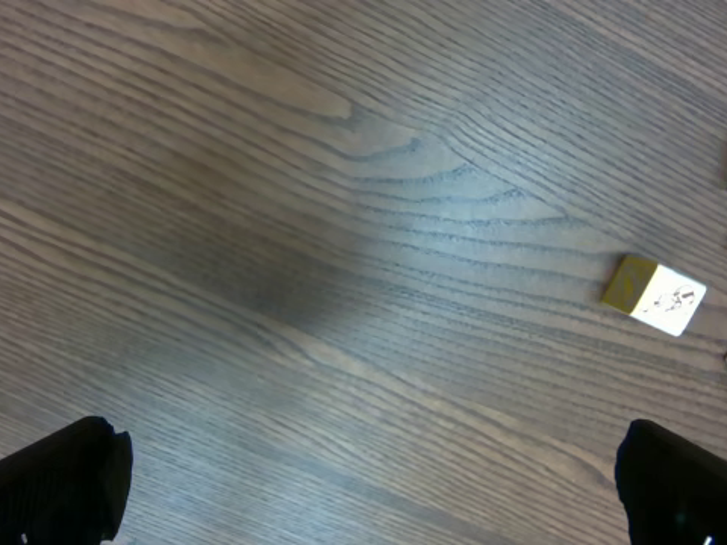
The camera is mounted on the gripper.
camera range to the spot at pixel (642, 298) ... 25.2 cm
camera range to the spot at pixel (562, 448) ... 30.0 cm
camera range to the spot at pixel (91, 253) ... 25.8 cm
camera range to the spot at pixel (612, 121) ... 26.6 cm
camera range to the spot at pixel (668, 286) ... 25.3 cm
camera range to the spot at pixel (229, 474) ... 28.7 cm
